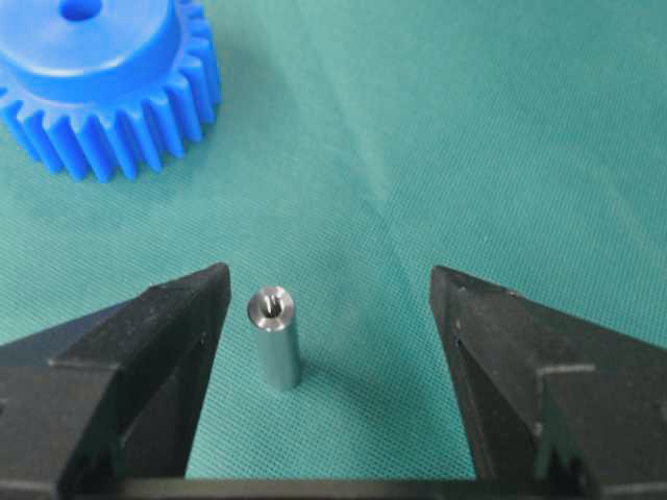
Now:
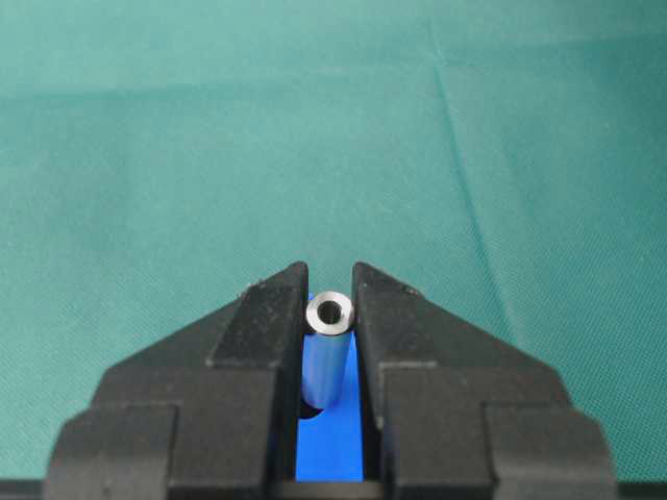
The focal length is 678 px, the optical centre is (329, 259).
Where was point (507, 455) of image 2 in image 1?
on the gripper
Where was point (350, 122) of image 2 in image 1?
out of view
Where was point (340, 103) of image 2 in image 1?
out of view
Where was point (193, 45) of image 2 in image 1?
out of view
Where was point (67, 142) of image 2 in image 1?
out of view
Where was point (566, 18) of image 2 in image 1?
out of view
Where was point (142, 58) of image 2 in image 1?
out of view
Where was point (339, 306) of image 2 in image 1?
moved
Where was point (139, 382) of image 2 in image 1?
on the gripper
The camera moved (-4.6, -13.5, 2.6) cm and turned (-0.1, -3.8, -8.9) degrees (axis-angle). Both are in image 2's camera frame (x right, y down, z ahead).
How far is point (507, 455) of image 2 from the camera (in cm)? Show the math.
Same point in image 1: it moves with the camera, so can't triangulate
Estimated depth ≈ 7.8 cm
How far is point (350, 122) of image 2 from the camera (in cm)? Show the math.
Same point in image 1: out of view, so can't triangulate
Estimated depth ≈ 30.9 cm
